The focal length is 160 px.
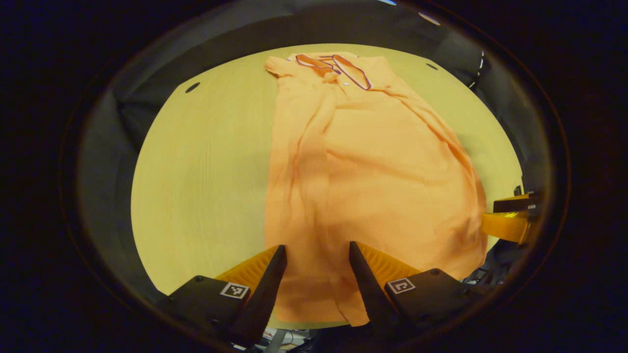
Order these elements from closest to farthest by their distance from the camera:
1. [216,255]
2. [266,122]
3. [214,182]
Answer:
[216,255]
[214,182]
[266,122]

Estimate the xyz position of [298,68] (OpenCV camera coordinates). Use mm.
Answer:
(-31, -258, 245)

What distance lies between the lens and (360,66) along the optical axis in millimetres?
229

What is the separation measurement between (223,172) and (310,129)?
0.413ft

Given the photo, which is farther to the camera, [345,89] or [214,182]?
[345,89]

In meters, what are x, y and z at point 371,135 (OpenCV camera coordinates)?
(0.072, -0.063, 0.180)

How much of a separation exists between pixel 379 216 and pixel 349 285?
8.8 cm

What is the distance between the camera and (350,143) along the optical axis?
17.5cm

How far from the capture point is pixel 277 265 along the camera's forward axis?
0.331 ft

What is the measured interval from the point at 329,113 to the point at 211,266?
0.890 ft

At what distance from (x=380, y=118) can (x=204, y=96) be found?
1.345 ft

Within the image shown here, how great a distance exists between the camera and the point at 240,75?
292 millimetres

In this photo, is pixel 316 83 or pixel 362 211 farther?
pixel 316 83

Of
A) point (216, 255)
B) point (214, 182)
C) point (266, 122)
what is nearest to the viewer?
point (216, 255)

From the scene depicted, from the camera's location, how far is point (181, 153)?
0.199 meters

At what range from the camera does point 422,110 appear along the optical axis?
0.190 metres

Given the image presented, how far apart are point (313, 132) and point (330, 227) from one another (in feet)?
0.404

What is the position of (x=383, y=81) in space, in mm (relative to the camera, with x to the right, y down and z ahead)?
(129, -206, 215)

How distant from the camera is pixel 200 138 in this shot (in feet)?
0.683

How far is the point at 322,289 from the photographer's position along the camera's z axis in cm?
12.3

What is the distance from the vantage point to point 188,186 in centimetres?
17.2

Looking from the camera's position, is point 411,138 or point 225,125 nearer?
point 411,138

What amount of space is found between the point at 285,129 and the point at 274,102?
0.077 meters
